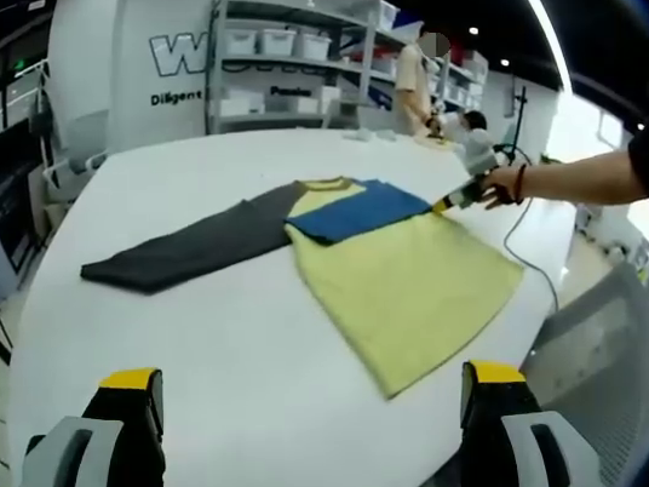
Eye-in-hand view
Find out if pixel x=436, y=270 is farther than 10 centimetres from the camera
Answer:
Yes.
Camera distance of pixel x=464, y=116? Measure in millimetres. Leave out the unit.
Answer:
1951
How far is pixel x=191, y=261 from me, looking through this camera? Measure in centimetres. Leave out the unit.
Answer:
29.1
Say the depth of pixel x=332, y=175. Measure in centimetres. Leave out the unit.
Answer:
62.1
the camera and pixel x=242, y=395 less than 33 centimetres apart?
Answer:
Yes.
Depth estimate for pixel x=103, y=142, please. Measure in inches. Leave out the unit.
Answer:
51.1
